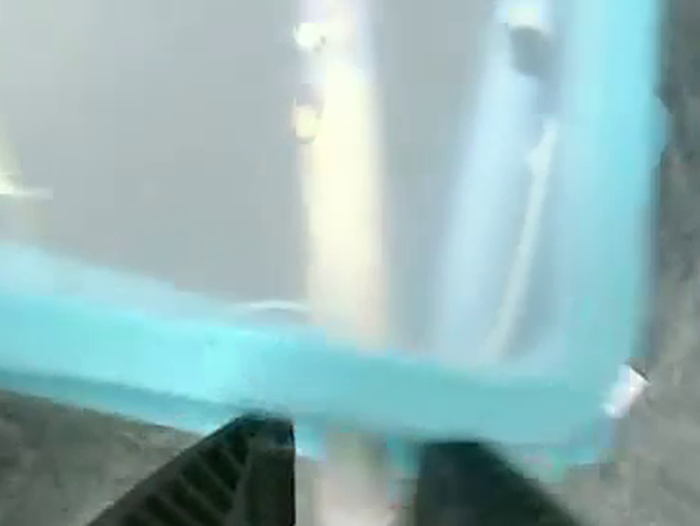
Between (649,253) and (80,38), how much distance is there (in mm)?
157

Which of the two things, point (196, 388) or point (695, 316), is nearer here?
point (196, 388)

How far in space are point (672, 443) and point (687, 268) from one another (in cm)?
4.7

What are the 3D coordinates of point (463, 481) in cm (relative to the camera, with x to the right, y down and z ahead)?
(1.5, 2.8, 10.9)

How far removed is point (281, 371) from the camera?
11.8 centimetres

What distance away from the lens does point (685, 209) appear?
22.0cm

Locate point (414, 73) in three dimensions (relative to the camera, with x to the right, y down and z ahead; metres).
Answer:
(0.015, -0.044, 0.202)

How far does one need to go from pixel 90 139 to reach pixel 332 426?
136 mm

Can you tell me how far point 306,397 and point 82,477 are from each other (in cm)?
14.6

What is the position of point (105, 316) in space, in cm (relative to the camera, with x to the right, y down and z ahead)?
(-3.5, 0.8, 12.2)

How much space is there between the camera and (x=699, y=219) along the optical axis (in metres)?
0.22

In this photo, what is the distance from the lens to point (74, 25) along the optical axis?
0.739 ft

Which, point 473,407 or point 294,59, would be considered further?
point 294,59

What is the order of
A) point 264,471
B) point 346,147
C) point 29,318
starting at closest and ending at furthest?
point 264,471 < point 29,318 < point 346,147

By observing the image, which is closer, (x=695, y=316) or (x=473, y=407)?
(x=473, y=407)

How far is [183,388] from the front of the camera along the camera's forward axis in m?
0.12

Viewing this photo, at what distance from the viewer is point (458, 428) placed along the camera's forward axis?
0.392 ft

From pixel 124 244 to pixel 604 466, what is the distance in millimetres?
140

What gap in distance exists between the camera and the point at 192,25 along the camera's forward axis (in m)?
0.22

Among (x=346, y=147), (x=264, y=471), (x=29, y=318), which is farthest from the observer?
(x=346, y=147)

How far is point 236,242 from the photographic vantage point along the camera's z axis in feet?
0.70

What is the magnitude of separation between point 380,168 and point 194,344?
0.09m

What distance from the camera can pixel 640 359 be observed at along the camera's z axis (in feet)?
0.73
